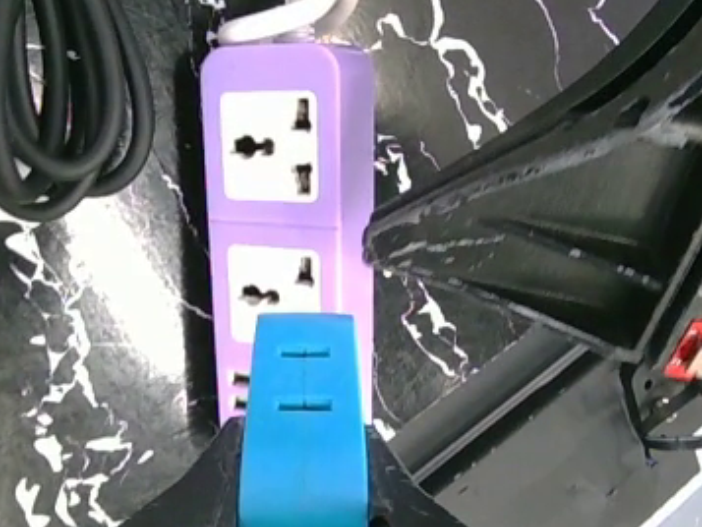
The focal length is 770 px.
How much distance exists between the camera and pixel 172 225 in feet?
0.910

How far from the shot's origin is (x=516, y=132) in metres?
0.211

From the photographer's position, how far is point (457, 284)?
0.711 feet

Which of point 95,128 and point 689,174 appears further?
point 95,128

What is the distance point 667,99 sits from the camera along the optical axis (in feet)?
0.555

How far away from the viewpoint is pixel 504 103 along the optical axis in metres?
0.343

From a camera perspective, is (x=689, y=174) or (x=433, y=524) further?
(x=689, y=174)

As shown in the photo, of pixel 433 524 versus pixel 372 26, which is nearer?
pixel 433 524

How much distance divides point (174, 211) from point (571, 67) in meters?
0.193

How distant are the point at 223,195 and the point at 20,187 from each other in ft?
0.203

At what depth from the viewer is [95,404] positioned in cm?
27.3

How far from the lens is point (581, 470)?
409 millimetres

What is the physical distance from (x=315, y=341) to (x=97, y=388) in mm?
175

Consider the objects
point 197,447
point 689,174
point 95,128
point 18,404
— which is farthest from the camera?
point 197,447

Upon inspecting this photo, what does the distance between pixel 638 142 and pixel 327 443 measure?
11.5cm

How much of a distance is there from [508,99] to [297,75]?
0.132 metres

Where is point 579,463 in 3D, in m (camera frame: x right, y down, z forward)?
(0.122, 0.107, 0.407)

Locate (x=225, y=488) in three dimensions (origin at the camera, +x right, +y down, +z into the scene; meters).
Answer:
(-0.017, 0.031, 0.103)

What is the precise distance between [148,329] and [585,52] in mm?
229

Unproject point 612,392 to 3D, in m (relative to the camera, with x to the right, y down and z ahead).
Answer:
(0.140, 0.069, 0.412)

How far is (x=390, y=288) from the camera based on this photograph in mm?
330

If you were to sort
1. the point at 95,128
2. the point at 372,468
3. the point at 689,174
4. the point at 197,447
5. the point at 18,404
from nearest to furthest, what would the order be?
the point at 372,468, the point at 689,174, the point at 95,128, the point at 18,404, the point at 197,447

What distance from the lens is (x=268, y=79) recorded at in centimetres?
24.4
